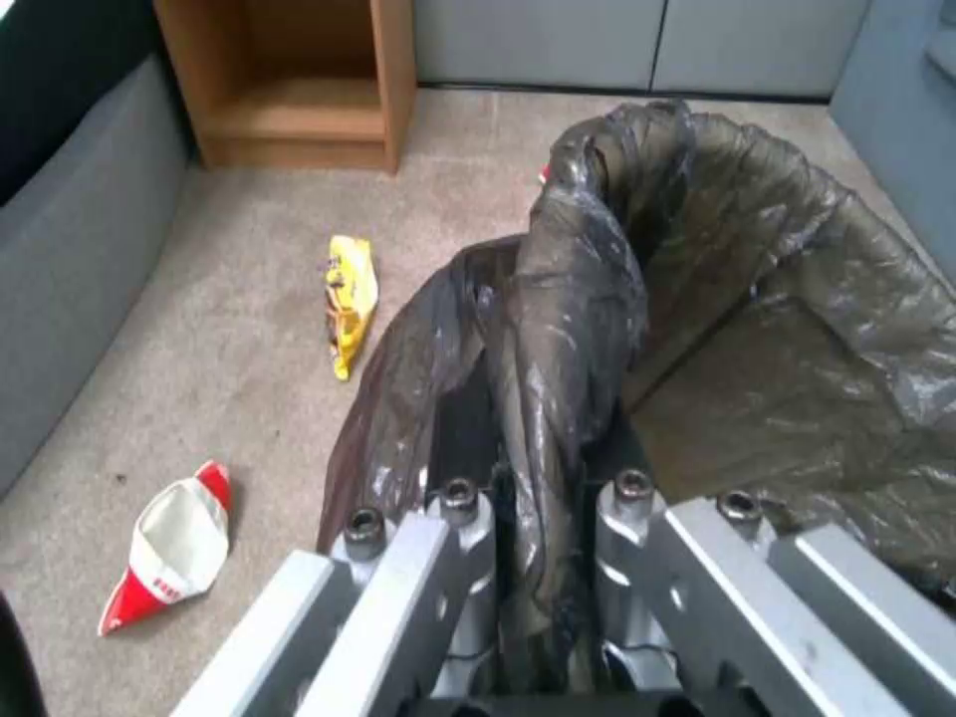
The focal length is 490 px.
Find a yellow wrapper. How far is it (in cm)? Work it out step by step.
Location: (350, 280)
Edge pixels: (327, 308), (374, 308)
Size in pixels = 374 - 327 = 47 px
Real size ≈ 7.7 cm
Distance = focal length × real size / size in pixels = 490 × 7.7 / 47 = 80.3 cm
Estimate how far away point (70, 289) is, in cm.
68.1
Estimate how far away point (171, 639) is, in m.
0.52
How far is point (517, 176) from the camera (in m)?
1.01
